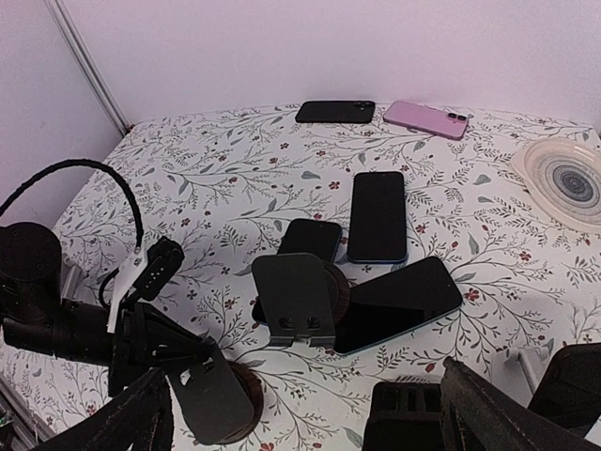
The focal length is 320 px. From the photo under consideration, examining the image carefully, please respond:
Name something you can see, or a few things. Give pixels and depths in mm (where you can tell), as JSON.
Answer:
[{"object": "large dark phone", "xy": [399, 301], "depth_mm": 315}, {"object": "clear dish", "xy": [568, 178]}, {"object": "small dark phone", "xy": [310, 238], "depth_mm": 394}, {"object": "black phone", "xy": [335, 112], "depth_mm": 570}, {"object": "blue-rimmed phone", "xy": [378, 216], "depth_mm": 392}, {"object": "pink phone", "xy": [425, 118], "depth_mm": 506}]

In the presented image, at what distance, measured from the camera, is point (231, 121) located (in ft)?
2.137

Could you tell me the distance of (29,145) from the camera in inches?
21.62

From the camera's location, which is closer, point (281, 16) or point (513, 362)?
point (513, 362)

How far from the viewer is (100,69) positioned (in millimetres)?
667

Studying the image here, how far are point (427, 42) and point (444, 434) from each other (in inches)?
21.84

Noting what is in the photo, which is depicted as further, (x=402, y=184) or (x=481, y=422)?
(x=402, y=184)

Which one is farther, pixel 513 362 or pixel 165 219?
pixel 165 219

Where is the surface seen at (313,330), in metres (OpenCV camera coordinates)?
(0.011, 0.105, 0.303)

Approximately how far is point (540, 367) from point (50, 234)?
1.357 feet

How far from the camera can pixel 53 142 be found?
24.06 inches

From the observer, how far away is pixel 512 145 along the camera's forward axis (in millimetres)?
434

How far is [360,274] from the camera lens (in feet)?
1.172

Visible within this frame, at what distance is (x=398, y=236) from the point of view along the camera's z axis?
0.369m

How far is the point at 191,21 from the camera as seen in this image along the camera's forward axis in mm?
531

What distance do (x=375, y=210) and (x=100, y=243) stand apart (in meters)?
0.467

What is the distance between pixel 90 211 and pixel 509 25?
85.7 cm

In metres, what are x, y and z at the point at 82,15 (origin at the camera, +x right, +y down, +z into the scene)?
(-0.537, -0.508, 0.539)
